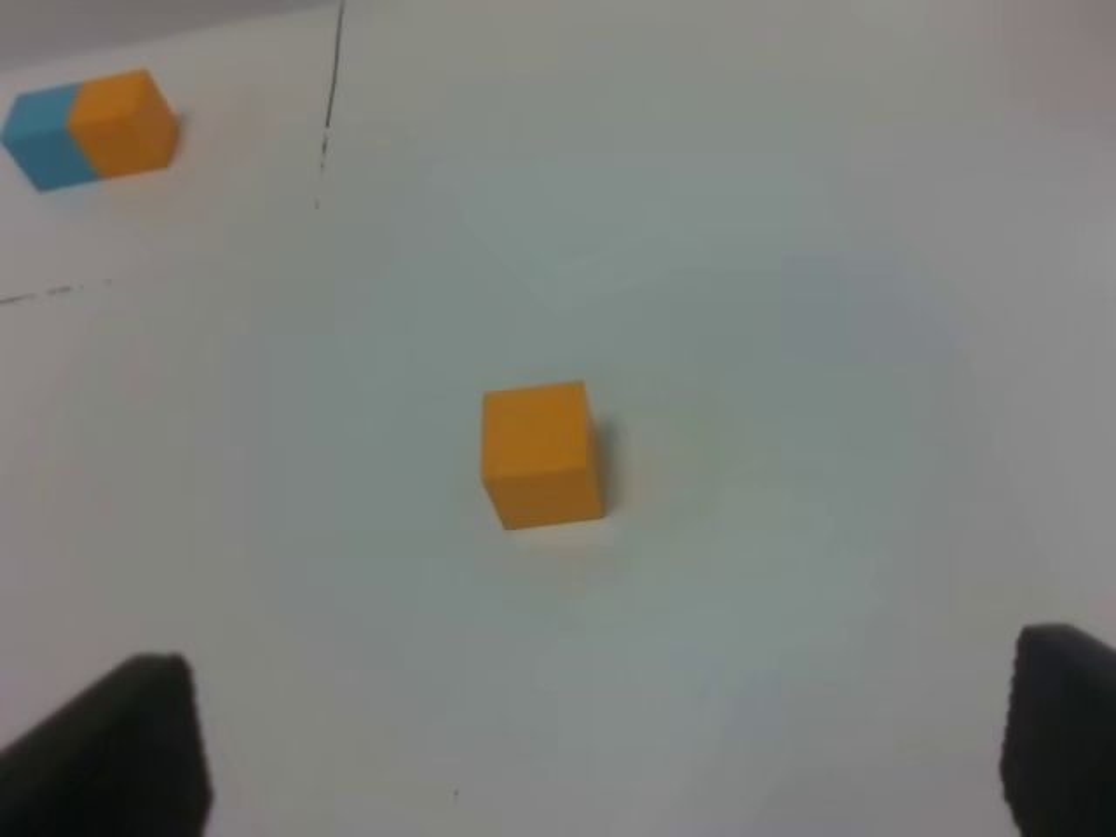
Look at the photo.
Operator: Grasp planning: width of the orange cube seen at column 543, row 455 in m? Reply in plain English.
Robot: The real-world width of the orange cube seen at column 543, row 455 is close to 0.037m.
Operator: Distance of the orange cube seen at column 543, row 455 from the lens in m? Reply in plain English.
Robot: From where the picture was taken, the orange cube seen at column 543, row 455 is about 0.331m away.
